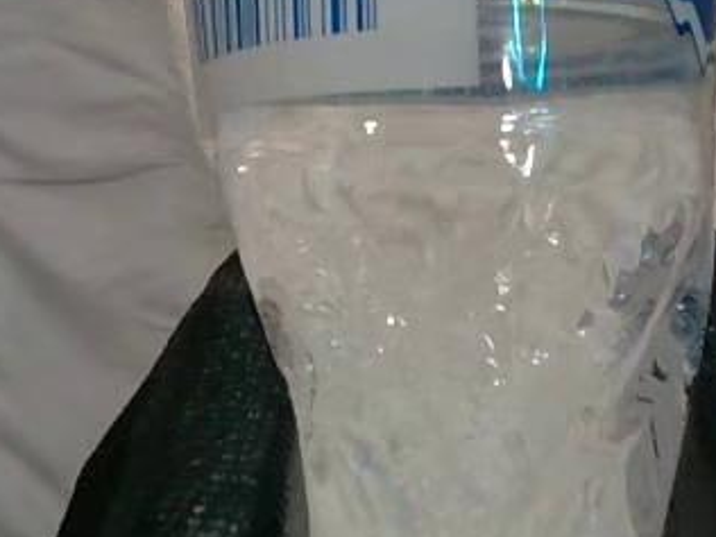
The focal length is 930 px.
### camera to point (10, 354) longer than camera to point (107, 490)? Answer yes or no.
Yes

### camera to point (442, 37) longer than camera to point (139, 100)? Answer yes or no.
No

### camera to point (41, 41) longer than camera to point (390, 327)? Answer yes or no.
Yes

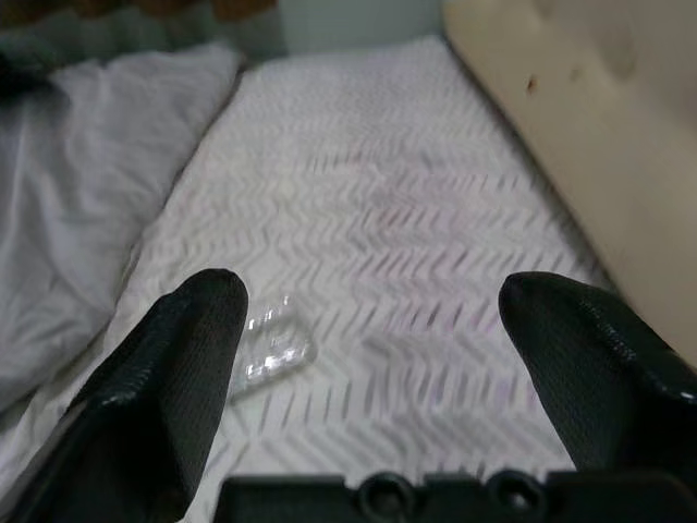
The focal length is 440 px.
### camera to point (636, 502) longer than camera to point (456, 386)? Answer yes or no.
No

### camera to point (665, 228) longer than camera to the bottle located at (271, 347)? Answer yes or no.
No

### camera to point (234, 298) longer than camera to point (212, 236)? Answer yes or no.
No

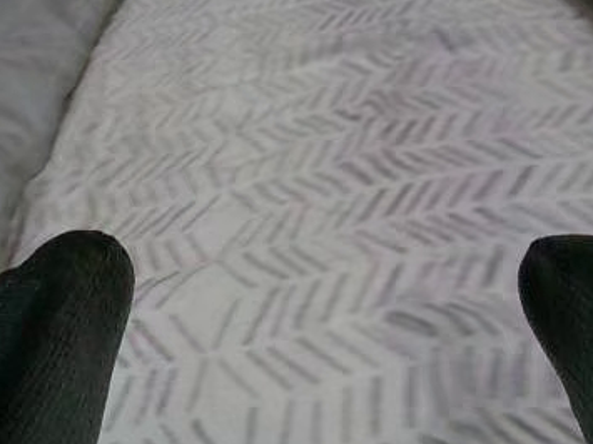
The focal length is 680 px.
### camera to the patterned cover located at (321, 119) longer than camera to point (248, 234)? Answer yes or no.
Yes

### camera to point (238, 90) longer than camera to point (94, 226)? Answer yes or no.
Yes

